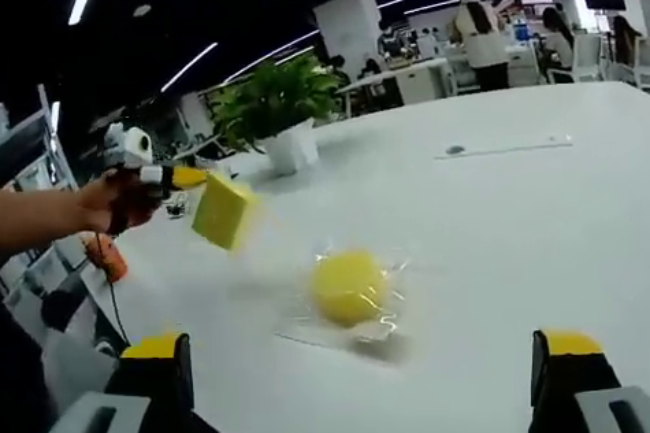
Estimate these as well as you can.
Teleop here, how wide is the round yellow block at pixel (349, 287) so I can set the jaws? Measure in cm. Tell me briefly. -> Roughly 7.8 centimeters.
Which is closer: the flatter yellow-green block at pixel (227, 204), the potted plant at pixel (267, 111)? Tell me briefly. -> The closer one is the flatter yellow-green block.
